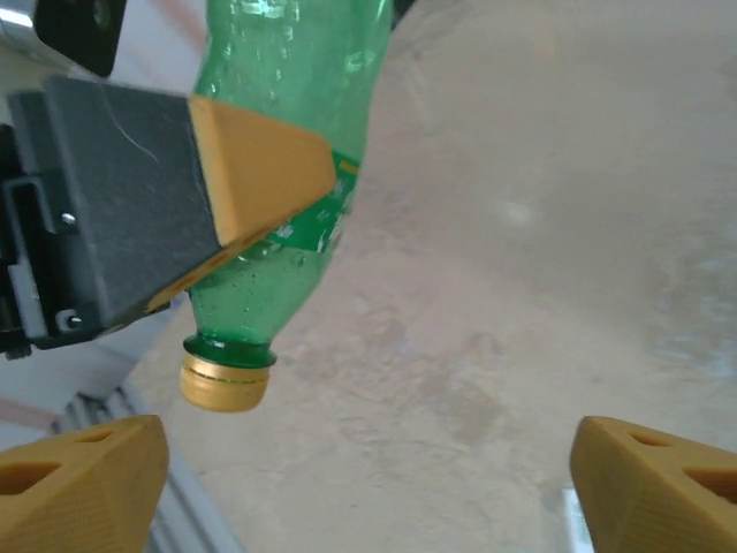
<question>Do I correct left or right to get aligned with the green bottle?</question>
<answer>left</answer>
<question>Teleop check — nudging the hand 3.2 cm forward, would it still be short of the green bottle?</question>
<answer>yep</answer>
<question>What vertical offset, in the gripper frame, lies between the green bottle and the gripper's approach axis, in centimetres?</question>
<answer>6.8 cm up</answer>
